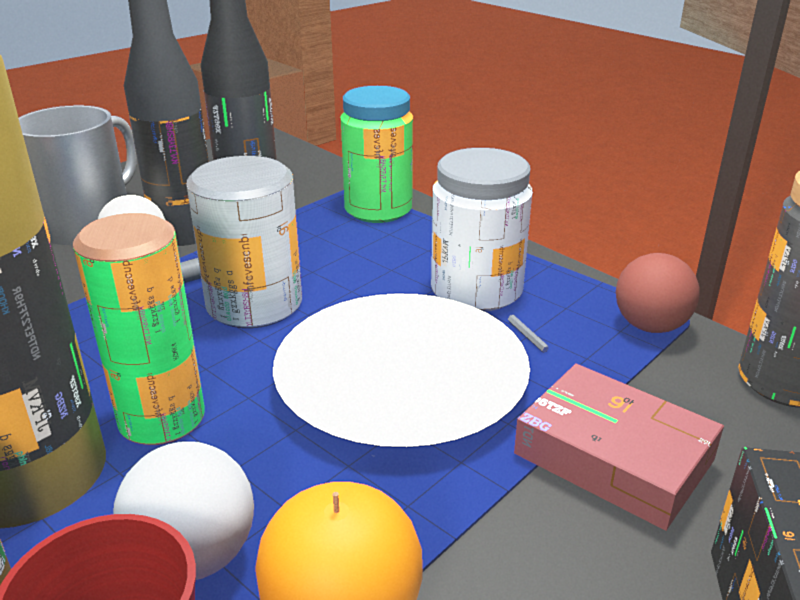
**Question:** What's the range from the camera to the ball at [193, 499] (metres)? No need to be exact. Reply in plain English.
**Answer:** Approximately 0.36 metres.

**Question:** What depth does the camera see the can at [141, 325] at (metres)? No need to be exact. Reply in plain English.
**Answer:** About 0.43 metres from the camera.

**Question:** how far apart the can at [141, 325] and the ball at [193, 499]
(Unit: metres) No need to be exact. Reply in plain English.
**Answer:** My estimate is 0.11 metres.

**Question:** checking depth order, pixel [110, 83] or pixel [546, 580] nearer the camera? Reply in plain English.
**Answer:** Pixel [546, 580], it seems.

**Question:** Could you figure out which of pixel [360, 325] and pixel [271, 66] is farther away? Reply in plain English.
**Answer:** I'd go with pixel [271, 66].

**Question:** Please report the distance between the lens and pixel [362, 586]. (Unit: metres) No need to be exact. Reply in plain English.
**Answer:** Depth: 0.32 metres.

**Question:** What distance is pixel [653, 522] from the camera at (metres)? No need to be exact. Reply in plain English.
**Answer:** It's about 0.42 metres away.

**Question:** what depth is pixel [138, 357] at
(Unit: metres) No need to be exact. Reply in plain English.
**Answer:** The camera is 0.44 metres from pixel [138, 357].

